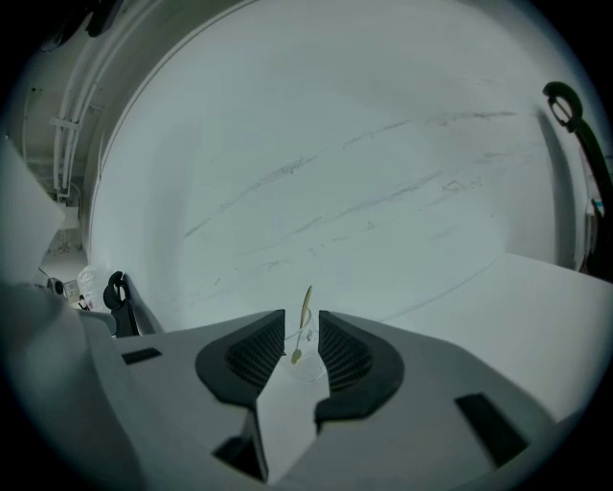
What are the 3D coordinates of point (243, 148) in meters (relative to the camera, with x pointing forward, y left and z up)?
(0.243, 0.123, 0.184)

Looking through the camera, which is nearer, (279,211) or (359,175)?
(359,175)

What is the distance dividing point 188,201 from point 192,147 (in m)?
0.141

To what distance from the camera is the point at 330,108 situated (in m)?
0.203

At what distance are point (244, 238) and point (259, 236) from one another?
3.2 cm

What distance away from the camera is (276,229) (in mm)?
250

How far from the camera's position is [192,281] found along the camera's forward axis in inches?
12.37

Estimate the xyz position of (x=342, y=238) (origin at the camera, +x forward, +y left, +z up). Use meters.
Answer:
(0.229, -0.058, 0.006)

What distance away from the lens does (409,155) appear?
0.190 m

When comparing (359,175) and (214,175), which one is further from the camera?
(214,175)

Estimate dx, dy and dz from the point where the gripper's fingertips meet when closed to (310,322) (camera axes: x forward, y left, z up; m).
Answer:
(0.152, -0.016, -0.103)

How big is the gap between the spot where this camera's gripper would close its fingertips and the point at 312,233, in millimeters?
148

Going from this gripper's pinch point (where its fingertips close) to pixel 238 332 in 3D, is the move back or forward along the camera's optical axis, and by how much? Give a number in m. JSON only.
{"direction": "back", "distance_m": 0.043}

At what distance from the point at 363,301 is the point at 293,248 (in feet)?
0.506

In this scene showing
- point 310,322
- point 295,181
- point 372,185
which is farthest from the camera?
point 310,322

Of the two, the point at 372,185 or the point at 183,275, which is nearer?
the point at 372,185

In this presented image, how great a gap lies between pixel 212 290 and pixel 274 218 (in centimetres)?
23.7

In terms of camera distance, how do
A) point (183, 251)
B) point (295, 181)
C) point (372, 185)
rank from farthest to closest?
point (183, 251) → point (295, 181) → point (372, 185)

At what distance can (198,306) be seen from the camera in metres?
0.323

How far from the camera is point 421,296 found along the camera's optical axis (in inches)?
8.34

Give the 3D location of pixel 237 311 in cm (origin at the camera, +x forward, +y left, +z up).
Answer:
(29.2, 15.7, -15.7)

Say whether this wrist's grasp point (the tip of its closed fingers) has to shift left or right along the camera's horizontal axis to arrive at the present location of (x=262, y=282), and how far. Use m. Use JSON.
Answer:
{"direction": "left", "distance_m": 0.077}

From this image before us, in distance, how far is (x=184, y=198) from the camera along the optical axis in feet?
0.948

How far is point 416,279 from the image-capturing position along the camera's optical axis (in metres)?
0.212

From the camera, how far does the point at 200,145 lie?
26.3 centimetres

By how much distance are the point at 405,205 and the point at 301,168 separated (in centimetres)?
18.2

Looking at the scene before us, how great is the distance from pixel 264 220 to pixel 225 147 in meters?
0.187
